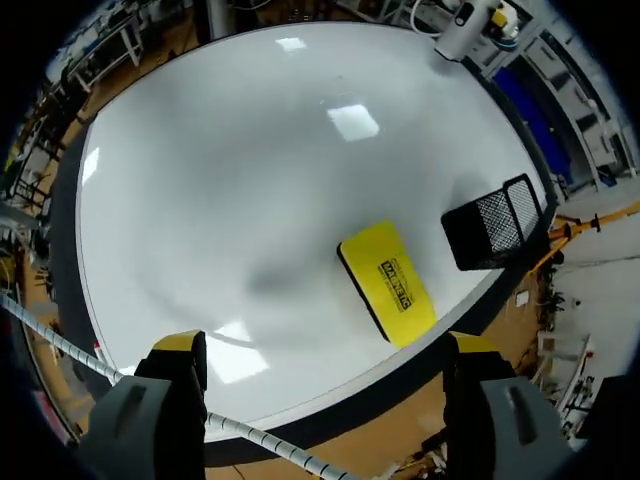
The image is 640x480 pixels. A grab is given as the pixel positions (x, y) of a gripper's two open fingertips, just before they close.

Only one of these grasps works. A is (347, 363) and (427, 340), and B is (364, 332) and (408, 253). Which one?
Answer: B

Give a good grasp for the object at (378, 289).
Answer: [[341, 293], [423, 279]]

